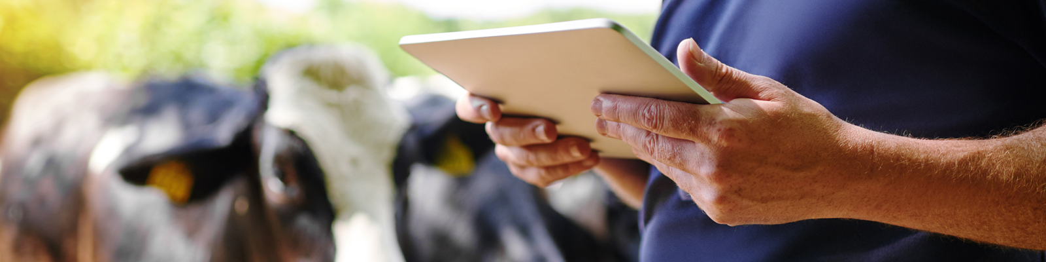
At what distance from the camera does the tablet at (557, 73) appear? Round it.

roughly 46 centimetres

